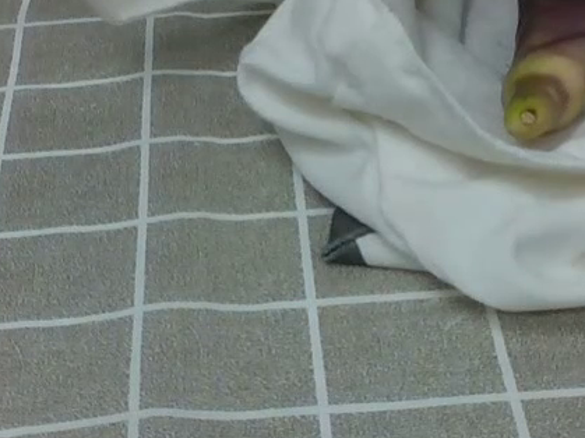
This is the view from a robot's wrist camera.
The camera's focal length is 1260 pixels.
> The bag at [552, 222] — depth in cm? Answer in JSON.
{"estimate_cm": 31.3}
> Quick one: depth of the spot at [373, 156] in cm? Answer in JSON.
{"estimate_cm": 33.2}
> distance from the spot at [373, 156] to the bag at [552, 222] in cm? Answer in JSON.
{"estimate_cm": 5.0}
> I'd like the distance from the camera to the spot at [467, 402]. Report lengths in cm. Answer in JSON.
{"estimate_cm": 30.6}
